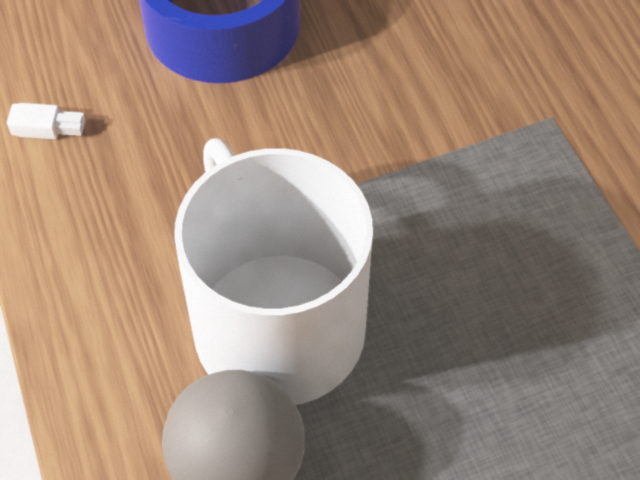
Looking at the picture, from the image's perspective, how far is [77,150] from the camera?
0.677 metres

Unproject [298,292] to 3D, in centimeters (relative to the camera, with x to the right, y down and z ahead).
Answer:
(-1.2, 2.8, 62.1)

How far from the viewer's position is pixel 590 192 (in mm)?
661

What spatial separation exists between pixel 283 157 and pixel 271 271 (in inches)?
3.61

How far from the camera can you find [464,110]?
69.3cm

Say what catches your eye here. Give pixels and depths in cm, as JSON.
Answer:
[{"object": "mug", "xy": [276, 260], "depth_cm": 63.2}]

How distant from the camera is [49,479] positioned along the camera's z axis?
0.570 metres

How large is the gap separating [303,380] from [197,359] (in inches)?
2.64

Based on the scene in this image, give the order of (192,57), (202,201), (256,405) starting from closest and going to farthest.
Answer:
(256,405) < (202,201) < (192,57)

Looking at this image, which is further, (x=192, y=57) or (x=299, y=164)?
(x=192, y=57)

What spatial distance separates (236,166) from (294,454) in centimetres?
13.8

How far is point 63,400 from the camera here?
1.945ft

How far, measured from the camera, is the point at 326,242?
1.990 ft

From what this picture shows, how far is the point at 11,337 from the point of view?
0.612 metres

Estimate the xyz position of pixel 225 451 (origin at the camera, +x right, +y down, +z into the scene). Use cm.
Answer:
(-4.2, 9.3, 51.1)

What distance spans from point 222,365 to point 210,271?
6.0 centimetres

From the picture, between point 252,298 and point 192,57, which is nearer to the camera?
point 252,298

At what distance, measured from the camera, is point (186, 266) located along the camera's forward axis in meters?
0.521
